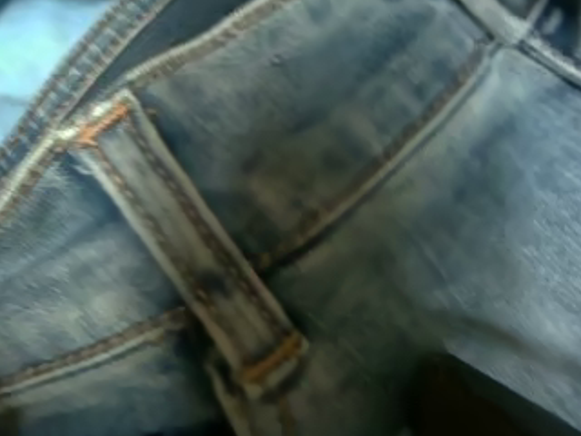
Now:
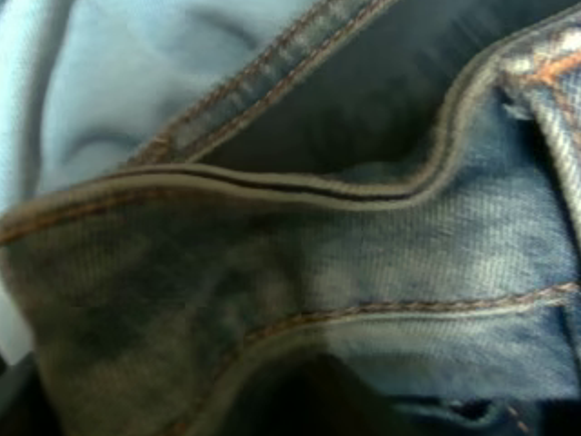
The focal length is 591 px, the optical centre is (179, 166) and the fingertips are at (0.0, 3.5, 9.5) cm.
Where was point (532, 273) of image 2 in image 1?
[144, 301]
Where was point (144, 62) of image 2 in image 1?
out of view
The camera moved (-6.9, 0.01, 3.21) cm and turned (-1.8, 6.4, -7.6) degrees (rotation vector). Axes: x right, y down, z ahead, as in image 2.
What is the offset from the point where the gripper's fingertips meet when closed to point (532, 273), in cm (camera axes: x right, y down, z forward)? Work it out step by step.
Match in image 1: (144, 301)
Lens distortion: small
Corrected for the turn = (144, 301) rotated by (1.8, -6.4, 7.6) degrees = (61, 273)
Parallax in x = 61 - 532 = -471 px
Pixels from centre = 61 - 179 = -118 px
Depth = (focal length * move right - pixels from centre * move ahead) / parallax = (591 * (-6.9) - (-118) * 3.21) / (-471) = (-4077.9 - (-378.78)) / (-471) = -3699.12 / (-471) = 7.9 cm
Right of the camera = (x - centre x) * depth / focal length = (532 - 179) * 7.9 / 591 = 4.7 cm
Down from the camera = (y - centre y) * depth / focal length = (273 - 166) * 7.9 / 591 = 1.4 cm
Offset = (right, down, depth) - fingertips = (4.7, 1.4, 7.9) - (0.0, 3.5, 9.5) = (4.7, -2.1, -1.6) cm
Between the fingers? no
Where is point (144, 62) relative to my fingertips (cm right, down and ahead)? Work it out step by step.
Match in image 1: out of view, so can't triangulate
Estimated depth ≈ 11.9 cm
Right of the camera = (x - centre x) * depth / focal length = (144 - 179) * 11.9 / 591 = -0.7 cm
Down from the camera = (y - centre y) * depth / focal length = (62 - 166) * 11.9 / 591 = -2.1 cm
Offset = (right, down, depth) - fingertips = (-0.7, -2.1, 11.9) - (0.0, 3.5, 9.5) = (-0.7, -5.6, 2.4) cm
Between the fingers? no
